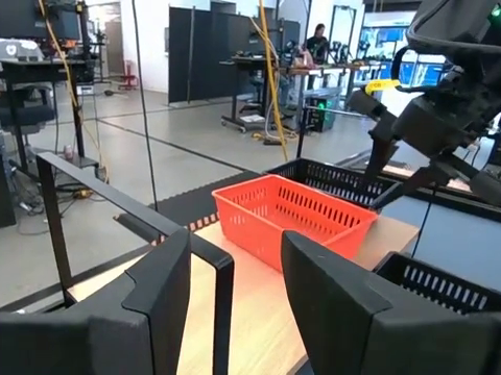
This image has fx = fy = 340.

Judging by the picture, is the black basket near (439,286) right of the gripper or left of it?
Right
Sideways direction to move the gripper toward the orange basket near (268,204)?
Right
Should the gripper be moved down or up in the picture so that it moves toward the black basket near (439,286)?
Down
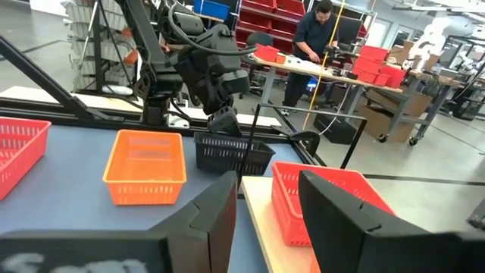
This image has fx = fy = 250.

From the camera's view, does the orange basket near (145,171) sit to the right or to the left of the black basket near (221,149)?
Left
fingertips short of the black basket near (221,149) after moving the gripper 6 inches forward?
Yes
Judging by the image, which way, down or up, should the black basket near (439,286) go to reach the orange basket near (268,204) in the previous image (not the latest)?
Up
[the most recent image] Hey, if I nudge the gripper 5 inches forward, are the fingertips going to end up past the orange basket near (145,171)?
No
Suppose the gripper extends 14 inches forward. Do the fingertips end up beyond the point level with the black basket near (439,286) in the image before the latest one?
Yes
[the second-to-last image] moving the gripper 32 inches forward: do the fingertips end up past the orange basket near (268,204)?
Yes
